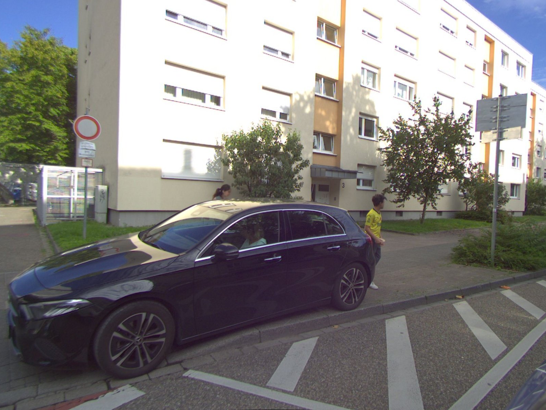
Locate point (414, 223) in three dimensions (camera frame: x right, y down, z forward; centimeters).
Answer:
(729, 90, 1746)

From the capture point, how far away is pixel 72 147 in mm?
22484

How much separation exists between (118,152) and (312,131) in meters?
8.85

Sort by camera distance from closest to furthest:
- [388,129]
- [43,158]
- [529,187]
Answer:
[388,129] → [43,158] → [529,187]

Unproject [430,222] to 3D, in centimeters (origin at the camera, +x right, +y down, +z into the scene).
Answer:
(842, 89, 1807)

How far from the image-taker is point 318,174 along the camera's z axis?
16.3 metres

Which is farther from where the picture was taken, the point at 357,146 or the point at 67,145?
the point at 67,145

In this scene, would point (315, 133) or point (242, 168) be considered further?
point (315, 133)

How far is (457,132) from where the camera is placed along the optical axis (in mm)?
16139

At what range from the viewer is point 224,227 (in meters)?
3.40

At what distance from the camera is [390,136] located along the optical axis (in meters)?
20.1

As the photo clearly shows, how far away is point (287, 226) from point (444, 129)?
15379 millimetres

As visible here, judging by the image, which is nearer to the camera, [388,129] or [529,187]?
[388,129]

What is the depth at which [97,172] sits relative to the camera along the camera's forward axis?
14.5 metres

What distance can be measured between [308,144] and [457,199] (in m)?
15.1

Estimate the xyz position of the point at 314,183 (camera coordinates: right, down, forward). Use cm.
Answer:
(218, -108, 1764)

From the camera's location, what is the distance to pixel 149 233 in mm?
4219

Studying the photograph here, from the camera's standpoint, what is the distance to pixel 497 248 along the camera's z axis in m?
8.35

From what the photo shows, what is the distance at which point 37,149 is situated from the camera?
2120 cm

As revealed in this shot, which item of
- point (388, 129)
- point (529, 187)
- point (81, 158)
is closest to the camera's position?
point (388, 129)

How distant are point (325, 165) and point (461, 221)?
9.34 m

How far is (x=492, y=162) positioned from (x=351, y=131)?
17662 millimetres

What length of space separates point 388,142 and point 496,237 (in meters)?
12.9
